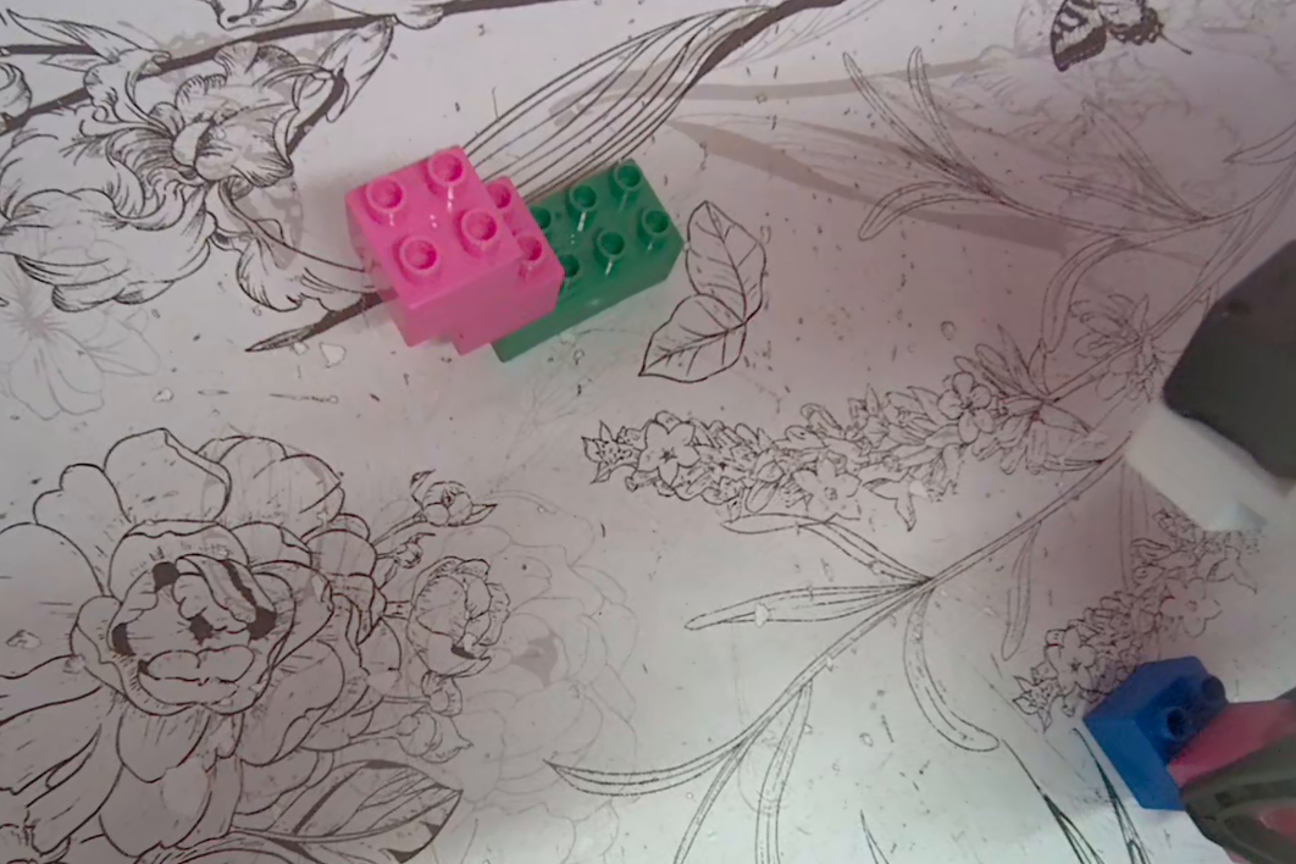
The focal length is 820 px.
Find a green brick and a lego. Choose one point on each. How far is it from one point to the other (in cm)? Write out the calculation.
Green brick: pixel (614, 238), depth ≈ 24.4 cm
Lego: pixel (1168, 701), depth ≈ 24.1 cm
Offset in the image plane ≈ 20.8 cm
Depth offset = 24.4 - 24.1 = 0.3 cm
Total distance = sqrt(offset in the image plane^2 + depth offset^2) = sqrt(20.8^2 + 0.3^2) = 20.8 cm
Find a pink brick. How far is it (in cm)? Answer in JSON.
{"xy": [443, 232], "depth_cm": 19.4}
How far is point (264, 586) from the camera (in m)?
0.225
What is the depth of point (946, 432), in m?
0.274
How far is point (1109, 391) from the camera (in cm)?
28.9
